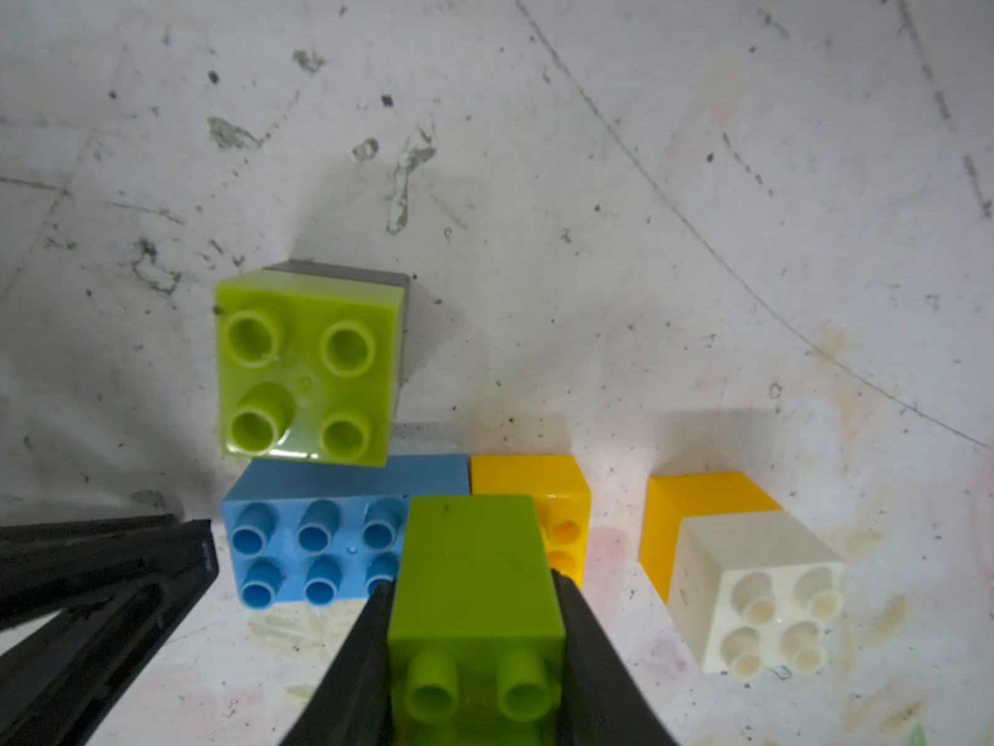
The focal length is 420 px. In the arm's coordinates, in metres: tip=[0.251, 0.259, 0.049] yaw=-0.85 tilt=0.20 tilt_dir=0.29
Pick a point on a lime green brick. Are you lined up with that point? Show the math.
Lime green brick: pixel (475, 626)
Where the gripper would land: (471, 607)
Gap right in the image ≈ -0.001 m
Gap up in the image ≈ 0.008 m (measured parallel to the ground, though from here the point appears below the landing spot)
Image right, in the arm's axes = (cos(yaw), sin(yaw)) = (cos(-0.85), sin(-0.85)) = (0.660, -0.751)
Image up, in the arm's axes = (-sin(yaw), cos(yaw)) = (0.751, 0.660)
Move = gap right × image right + gap up × image up = -0.001 × (0.660, -0.751) + 0.008 × (0.751, 0.660) = (0.005, 0.006) m
Goal = tip + move = (0.251, 0.259) + (0.005, 0.006) = (0.256, 0.265) m
Length of the move = √(0.005² + 0.006²) = 0.008 m
Lined up (within 0.02 m)? 0.008 < 0.02, so yes
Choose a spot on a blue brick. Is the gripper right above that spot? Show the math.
Blue brick: pixel (330, 477)
Where the gripper would land: (471, 607)
Gap right in the image ≈ -0.036 m
Gap up in the image ≈ 0.018 m
Image right, in the arm's axes = (cos(yaw), sin(yaw)) = (cos(-0.85), sin(-0.85)) = (0.660, -0.751)
Image up, in the arm's axes = (-sin(yaw), cos(yaw)) = (0.751, 0.660)
Move = gap right × image right + gap up × image up = -0.036 × (0.660, -0.751) + 0.018 × (0.751, 0.660) = (-0.010, 0.039) m
Goal = tip + move = (0.251, 0.259) + (-0.010, 0.039) = (0.241, 0.298) m
Length of the move = √((-0.010)² + 0.039²) = 0.040 m
Lined up (within 0.02 m)? 0.040 ≥ 0.02, so no
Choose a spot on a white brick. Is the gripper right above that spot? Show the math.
White brick: pixel (762, 582)
Where the gripper would land: (471, 607)
Gap right in the image ≈ 0.069 m
Gap up in the image ≈ 0.002 m
Image right, in the arm's axes = (cos(yaw), sin(yaw)) = (cos(-0.85), sin(-0.85)) = (0.660, -0.751)
Image up, in the arm's axes = (-sin(yaw), cos(yaw)) = (0.751, 0.660)
Move = gap right × image right + gap up × image up = 0.069 × (0.660, -0.751) + 0.002 × (0.751, 0.660) = (0.047, -0.050) m
Goal = tip + move = (0.251, 0.259) + (0.047, -0.050) = (0.298, 0.209) m
Length of the move = √(0.047² + (-0.050)²) = 0.069 m
Lined up (within 0.02 m)? 0.069 ≥ 0.02, so no
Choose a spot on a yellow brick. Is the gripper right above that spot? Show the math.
Yellow brick: pixel (523, 480)
Where the gripper would land: (471, 607)
Gap right in the image ≈ 0.016 m
Gap up in the image ≈ 0.014 m
Image right, in the arm's axes = (cos(yaw), sin(yaw)) = (cos(-0.85), sin(-0.85)) = (0.660, -0.751)
Image up, in the arm's axes = (-sin(yaw), cos(yaw)) = (0.751, 0.660)
Move = gap right × image right + gap up × image up = 0.016 × (0.660, -0.751) + 0.014 × (0.751, 0.660) = (0.021, -0.003) m
Goal = tip + move = (0.251, 0.259) + (0.021, -0.003) = (0.272, 0.256) m
Length of the move = √(0.021² + (-0.003)²) = 0.021 m
Lined up (within 0.02 m)? 0.021 ≥ 0.02, so no
